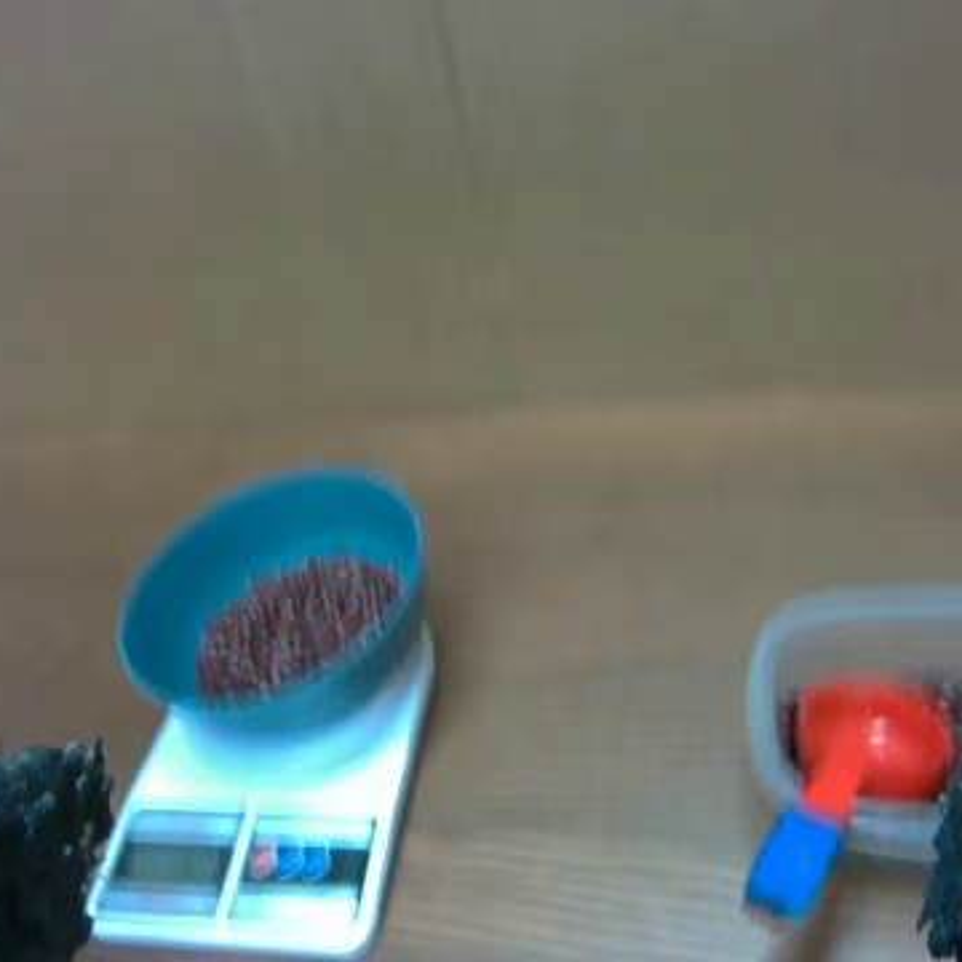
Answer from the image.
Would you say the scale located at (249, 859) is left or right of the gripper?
Left
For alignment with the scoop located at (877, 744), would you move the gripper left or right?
Right
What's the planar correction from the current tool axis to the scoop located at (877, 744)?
15.3 centimeters right / 19.5 centimeters down
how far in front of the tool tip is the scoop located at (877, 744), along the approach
22.8 centimeters
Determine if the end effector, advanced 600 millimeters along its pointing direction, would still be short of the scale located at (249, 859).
No
